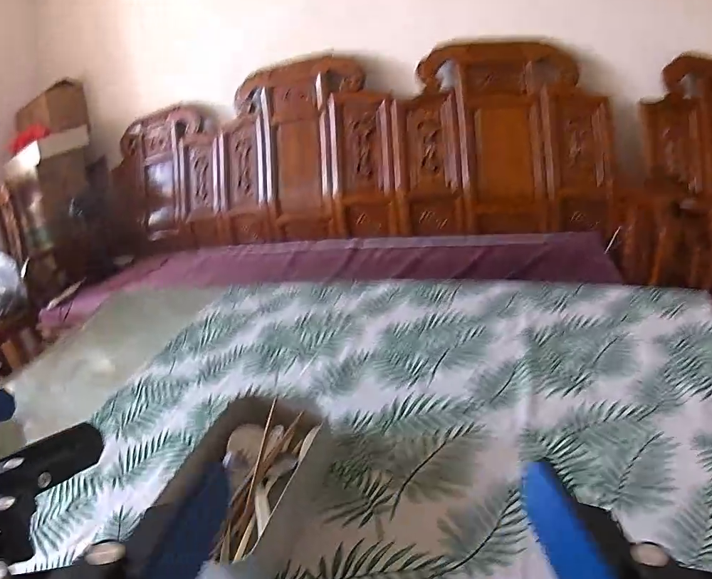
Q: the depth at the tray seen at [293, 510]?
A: About 0.34 meters.
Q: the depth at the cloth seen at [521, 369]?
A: About 0.52 meters.
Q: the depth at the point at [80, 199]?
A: About 1.64 meters.
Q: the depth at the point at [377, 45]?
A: About 1.35 meters.
